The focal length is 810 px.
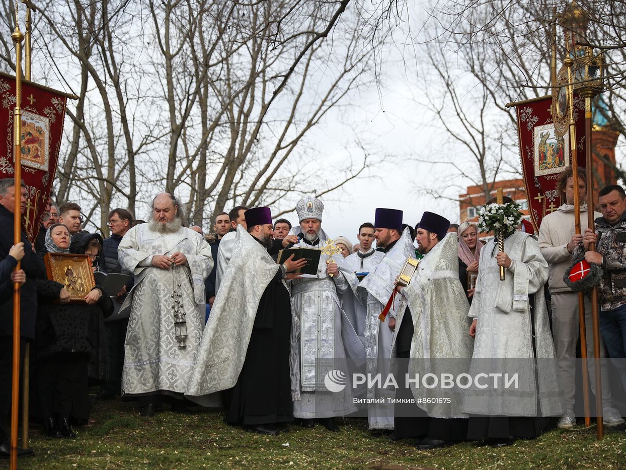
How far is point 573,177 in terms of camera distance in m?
7.65

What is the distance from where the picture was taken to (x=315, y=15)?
7211 mm

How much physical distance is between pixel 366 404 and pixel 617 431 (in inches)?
108

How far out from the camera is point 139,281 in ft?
28.5

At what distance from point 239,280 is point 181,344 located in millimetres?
906

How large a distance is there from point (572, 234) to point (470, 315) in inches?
53.1

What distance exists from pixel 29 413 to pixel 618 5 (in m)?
6.48

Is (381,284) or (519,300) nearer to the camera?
(519,300)

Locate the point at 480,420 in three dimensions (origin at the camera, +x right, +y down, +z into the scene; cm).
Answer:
(152, 169, 734)

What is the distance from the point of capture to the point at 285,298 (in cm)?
863

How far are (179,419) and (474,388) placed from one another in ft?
9.99

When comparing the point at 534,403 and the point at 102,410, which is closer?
the point at 534,403

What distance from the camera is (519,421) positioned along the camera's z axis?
24.0 feet

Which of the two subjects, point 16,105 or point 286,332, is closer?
point 16,105

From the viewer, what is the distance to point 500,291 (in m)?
7.55

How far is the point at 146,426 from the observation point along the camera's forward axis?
7.99 metres

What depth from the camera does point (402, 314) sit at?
822 centimetres

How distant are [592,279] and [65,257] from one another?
4.79m

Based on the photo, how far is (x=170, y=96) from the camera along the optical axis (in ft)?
53.7

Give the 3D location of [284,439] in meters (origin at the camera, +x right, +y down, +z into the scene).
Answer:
(-0.28, 1.99, 7.88)

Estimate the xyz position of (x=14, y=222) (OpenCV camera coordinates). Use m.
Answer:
(-2.50, -0.10, 6.77)

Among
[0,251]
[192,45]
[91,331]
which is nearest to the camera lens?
[0,251]

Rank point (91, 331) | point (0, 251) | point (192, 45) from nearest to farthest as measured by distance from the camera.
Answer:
1. point (0, 251)
2. point (91, 331)
3. point (192, 45)
